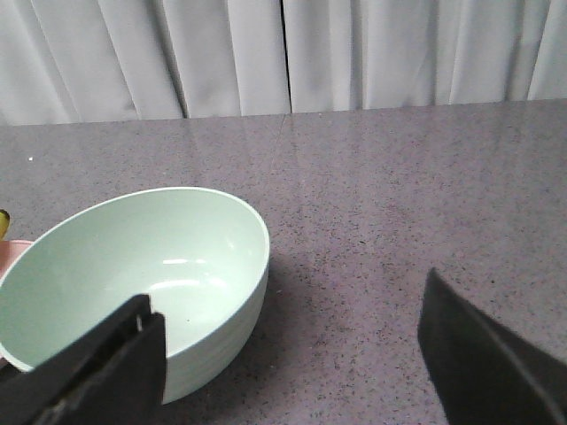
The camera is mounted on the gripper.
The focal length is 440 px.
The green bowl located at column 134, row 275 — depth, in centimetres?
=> 41.2 centimetres
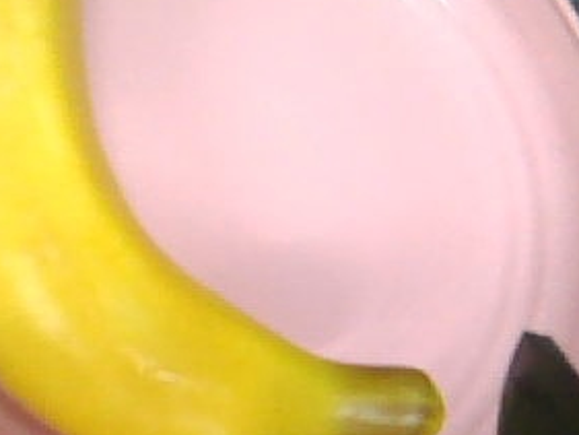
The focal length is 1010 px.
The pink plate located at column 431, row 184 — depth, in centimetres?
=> 25.1 centimetres
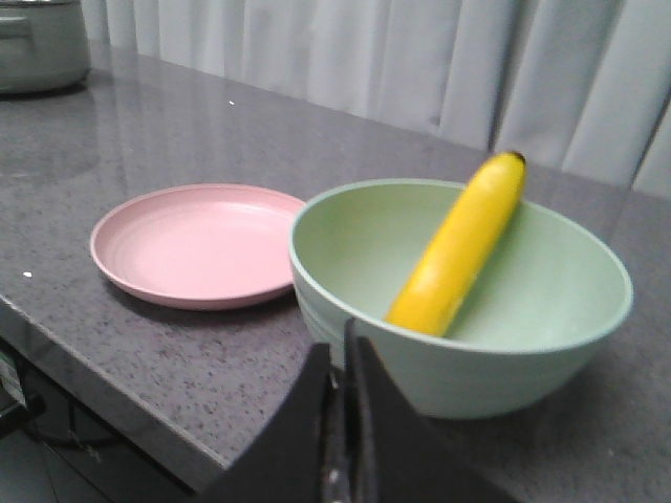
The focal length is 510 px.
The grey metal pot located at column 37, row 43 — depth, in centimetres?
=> 77.8 centimetres
